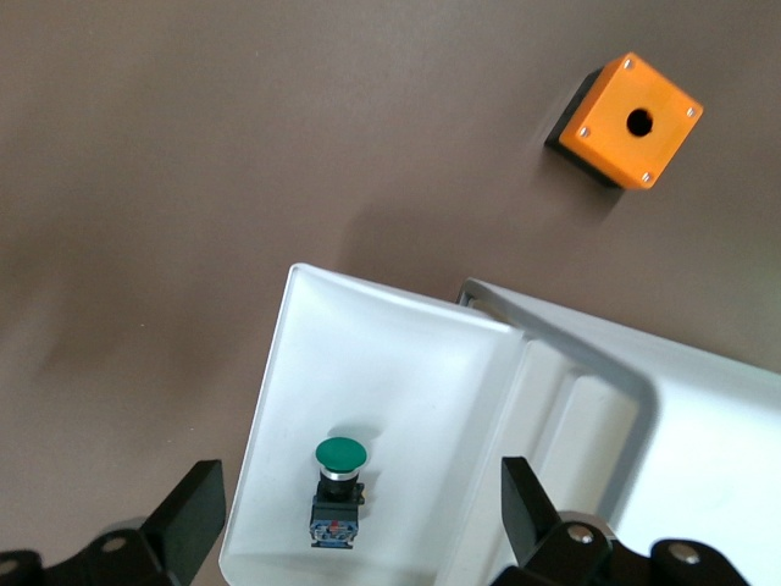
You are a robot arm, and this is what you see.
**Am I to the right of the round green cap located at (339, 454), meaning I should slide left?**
Yes.

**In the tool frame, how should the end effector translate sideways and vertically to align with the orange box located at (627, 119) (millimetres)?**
The alignment correction needed for the orange box located at (627, 119) in the gripper's own frame is 193 mm right and 171 mm up.

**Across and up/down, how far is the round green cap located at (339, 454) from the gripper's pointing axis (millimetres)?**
Move the gripper 27 mm left and 79 mm down.

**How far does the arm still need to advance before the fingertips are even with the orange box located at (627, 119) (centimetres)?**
That'd be 21.6 cm.

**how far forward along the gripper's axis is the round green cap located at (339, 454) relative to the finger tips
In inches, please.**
I'd say 7.0 in.

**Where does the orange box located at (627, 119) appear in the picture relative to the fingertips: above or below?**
In the picture, the orange box located at (627, 119) is above the fingertips.

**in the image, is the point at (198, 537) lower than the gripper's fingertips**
Yes.

